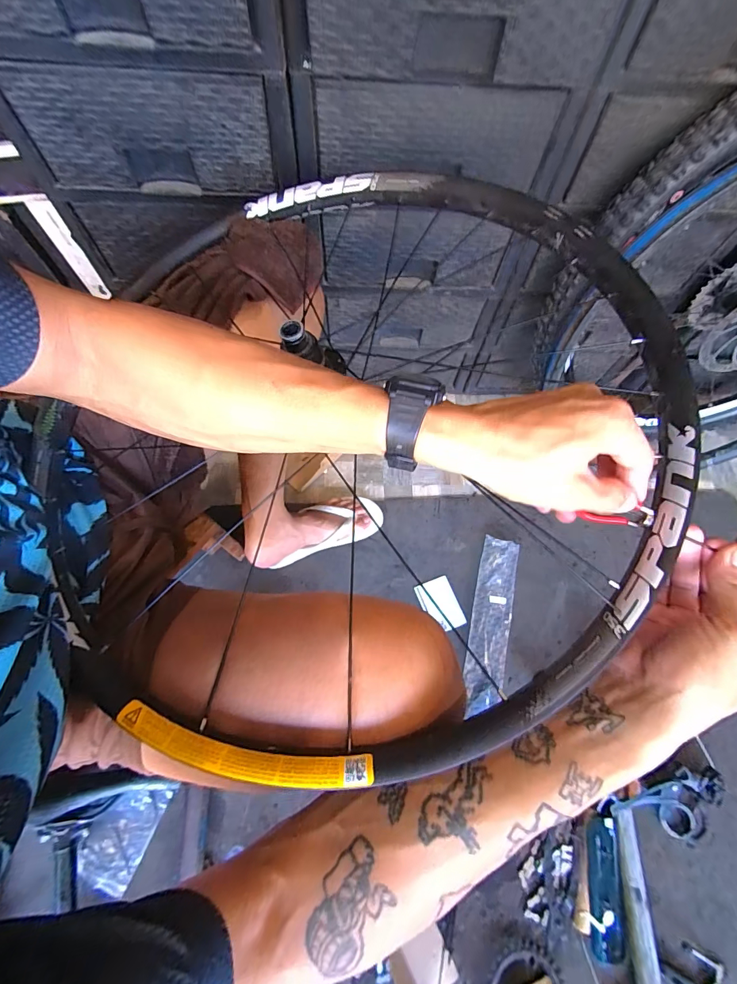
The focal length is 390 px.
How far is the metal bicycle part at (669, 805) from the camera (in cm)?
65.1
